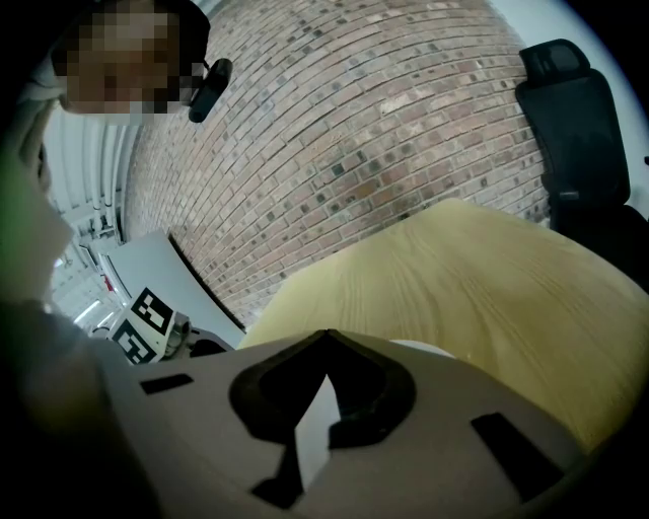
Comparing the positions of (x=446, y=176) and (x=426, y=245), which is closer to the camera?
(x=426, y=245)

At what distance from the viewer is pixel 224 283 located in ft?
3.469

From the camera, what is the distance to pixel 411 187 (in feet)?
1.711

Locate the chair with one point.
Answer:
(583, 112)

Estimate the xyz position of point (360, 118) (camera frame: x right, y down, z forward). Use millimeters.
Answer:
(128, -508, 446)

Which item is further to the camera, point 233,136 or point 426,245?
point 233,136

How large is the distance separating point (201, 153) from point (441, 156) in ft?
3.846

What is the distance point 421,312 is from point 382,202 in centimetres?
52.2

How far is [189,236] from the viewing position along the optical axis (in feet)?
3.064

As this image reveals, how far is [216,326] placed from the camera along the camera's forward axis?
1.092 meters

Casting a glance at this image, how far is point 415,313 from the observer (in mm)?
154

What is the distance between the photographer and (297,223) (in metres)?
0.702

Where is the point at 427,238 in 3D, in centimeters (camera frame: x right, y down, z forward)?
(19.8, -3.2, 26.5)

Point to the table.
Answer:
(487, 293)

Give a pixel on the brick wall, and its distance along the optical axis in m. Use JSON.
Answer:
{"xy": [355, 133], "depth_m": 0.478}

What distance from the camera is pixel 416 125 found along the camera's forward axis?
410 millimetres

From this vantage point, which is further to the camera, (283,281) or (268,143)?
(283,281)

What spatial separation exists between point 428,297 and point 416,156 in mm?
562

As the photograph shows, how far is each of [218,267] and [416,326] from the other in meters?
1.227

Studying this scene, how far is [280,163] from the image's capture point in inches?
23.11
